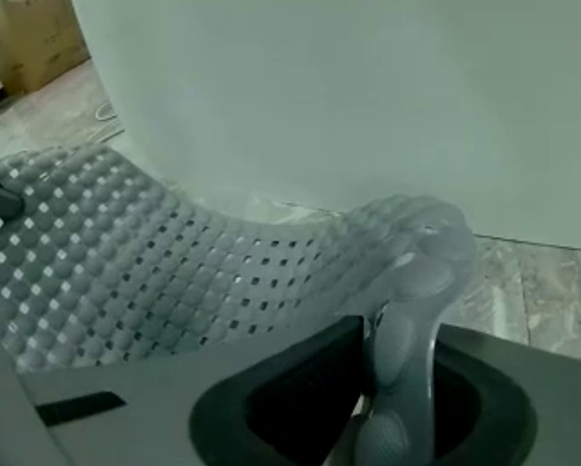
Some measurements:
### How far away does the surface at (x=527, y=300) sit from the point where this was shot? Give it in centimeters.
23.8

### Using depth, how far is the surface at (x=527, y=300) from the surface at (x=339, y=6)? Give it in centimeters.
36.2

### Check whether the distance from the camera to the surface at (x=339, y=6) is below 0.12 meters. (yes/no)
no

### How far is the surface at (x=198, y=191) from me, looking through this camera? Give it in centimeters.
46.3

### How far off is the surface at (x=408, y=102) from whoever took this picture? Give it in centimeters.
21.1

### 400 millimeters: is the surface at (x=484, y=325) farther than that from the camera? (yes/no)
no

